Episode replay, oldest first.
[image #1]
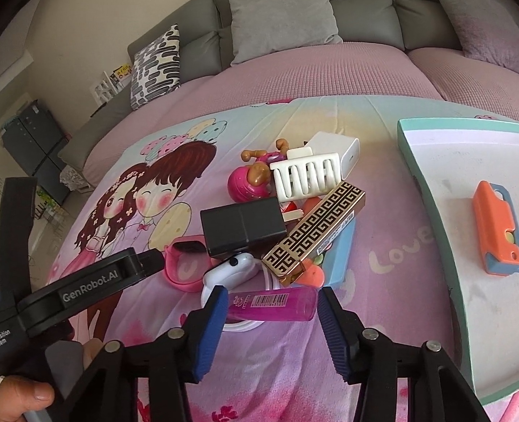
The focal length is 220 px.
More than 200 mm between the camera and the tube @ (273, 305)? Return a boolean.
false
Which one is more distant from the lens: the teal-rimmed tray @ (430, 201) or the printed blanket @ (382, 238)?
printed blanket
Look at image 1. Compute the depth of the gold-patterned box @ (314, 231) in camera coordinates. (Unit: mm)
132
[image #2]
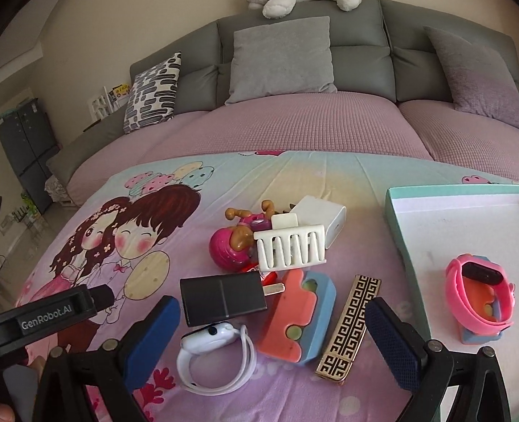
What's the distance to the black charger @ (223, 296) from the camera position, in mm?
124
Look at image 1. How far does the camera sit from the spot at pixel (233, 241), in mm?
131
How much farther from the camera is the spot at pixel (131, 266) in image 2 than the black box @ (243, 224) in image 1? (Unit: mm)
98
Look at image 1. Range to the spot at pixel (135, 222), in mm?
280
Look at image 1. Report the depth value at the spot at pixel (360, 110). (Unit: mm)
245
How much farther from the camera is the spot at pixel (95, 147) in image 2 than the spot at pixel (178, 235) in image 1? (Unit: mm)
832
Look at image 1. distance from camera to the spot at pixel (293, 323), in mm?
131
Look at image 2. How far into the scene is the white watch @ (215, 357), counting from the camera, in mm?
136
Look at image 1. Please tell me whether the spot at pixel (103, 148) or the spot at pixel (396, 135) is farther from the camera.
spot at pixel (103, 148)
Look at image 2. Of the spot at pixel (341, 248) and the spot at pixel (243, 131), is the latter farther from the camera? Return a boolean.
true
